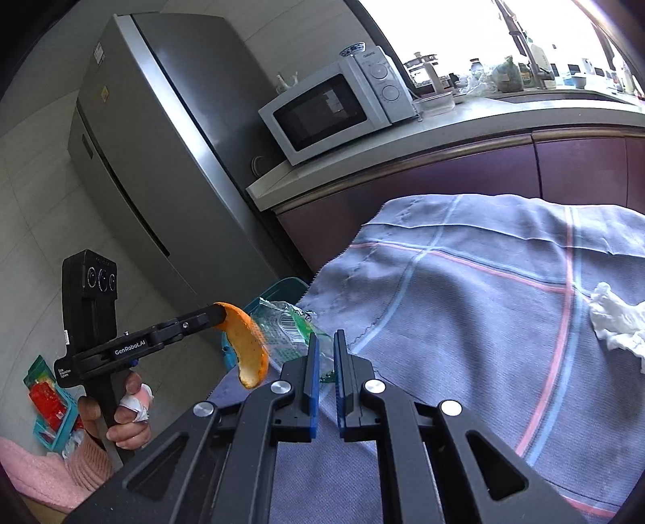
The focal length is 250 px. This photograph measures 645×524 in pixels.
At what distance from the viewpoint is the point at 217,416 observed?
0.060m

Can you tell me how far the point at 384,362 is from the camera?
190 mm

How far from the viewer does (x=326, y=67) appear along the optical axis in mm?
502

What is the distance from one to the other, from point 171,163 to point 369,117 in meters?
0.577

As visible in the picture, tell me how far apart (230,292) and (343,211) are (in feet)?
1.794

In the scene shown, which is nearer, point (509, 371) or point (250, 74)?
point (509, 371)

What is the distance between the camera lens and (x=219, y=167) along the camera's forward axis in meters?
0.601

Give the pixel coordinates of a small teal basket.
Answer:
[52,403]

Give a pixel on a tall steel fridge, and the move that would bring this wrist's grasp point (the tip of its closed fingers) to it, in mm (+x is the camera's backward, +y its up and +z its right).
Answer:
(152,161), offset (-438, 399, -533)

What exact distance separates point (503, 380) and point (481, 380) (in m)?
0.017

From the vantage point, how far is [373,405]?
0.068m

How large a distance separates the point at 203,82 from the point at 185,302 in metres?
1.024

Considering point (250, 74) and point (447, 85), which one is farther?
point (250, 74)

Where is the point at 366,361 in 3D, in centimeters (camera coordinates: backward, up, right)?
(-9.2, -3.2, 1.7)

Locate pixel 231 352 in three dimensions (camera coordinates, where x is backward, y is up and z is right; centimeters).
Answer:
(-41.2, -13.4, -16.8)

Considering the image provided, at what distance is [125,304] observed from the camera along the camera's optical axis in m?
1.052

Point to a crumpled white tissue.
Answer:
[616,318]

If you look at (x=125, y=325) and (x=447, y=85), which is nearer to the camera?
(x=447, y=85)

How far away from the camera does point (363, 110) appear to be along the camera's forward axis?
571 millimetres

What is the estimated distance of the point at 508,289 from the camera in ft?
0.568
